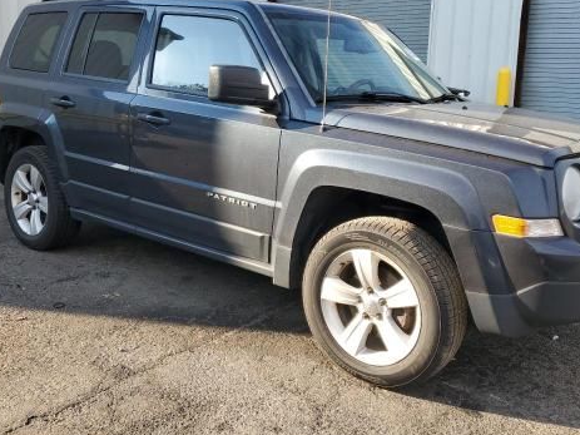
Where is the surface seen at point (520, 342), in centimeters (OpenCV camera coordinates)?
(128, 70, 354)

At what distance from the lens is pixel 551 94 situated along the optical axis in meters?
9.90

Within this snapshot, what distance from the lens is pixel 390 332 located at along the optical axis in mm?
2972

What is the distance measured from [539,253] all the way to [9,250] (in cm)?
400

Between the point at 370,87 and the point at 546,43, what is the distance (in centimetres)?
740

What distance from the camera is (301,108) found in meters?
3.27

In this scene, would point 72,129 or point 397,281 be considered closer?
point 397,281

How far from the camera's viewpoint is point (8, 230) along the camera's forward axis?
219 inches

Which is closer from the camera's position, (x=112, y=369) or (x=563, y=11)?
(x=112, y=369)

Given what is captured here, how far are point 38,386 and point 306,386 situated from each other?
1.23 meters

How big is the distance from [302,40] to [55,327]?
83.9 inches

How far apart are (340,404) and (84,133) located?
2606 mm

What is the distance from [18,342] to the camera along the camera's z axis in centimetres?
342

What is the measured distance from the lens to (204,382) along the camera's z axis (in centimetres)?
304

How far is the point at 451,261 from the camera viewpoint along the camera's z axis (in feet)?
9.18

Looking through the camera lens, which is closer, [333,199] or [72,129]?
[333,199]

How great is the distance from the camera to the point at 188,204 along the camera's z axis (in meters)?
3.76

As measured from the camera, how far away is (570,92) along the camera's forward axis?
9.69m

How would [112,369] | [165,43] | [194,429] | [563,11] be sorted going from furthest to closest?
[563,11] → [165,43] → [112,369] → [194,429]

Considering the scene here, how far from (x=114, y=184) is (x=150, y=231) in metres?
0.43

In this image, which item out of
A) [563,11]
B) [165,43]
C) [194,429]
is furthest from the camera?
[563,11]

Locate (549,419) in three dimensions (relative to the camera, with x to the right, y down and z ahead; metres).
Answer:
(1.14, 0.89, 2.81)

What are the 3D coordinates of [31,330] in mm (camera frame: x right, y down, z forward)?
(-1418, 617, 3574)
